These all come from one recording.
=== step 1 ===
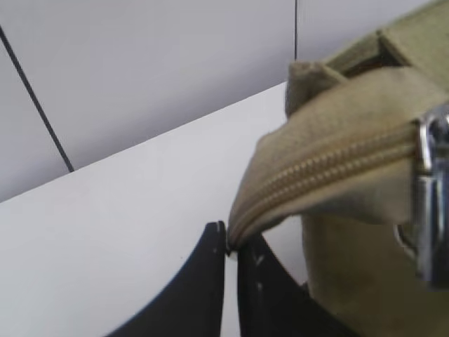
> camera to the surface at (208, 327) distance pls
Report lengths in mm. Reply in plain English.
Roughly 63 mm.
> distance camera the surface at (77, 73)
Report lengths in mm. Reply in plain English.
Approximately 402 mm.
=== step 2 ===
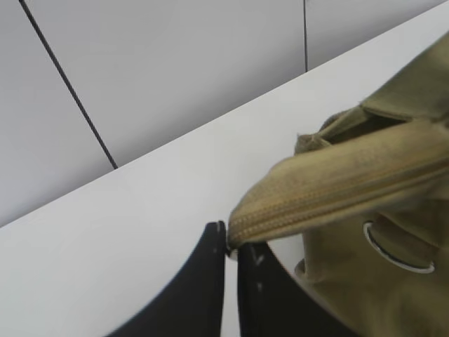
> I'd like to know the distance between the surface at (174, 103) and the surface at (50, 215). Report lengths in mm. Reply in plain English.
approx 230 mm
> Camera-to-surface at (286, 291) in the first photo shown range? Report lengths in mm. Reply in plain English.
It's 78 mm away.
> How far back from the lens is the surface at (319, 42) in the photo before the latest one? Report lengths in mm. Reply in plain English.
The depth is 601 mm.
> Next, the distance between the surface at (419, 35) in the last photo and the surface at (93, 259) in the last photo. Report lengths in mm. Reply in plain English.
My estimate is 598 mm.
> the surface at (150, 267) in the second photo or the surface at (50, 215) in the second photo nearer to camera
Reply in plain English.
Pretty sure it's the surface at (150, 267) in the second photo.
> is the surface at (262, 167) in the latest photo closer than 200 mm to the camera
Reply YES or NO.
NO
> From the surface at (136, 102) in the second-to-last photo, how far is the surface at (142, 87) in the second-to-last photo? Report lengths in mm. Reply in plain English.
It comes to 21 mm.
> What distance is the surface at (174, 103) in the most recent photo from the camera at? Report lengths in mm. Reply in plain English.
Somewhere near 526 mm.
